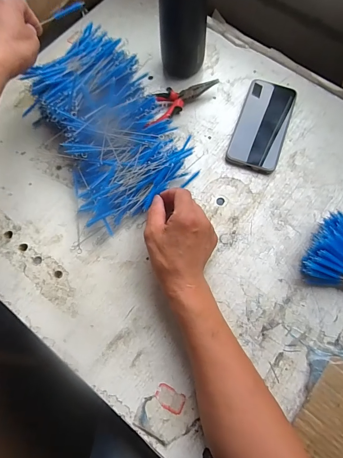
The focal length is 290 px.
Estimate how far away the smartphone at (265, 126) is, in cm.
46.6
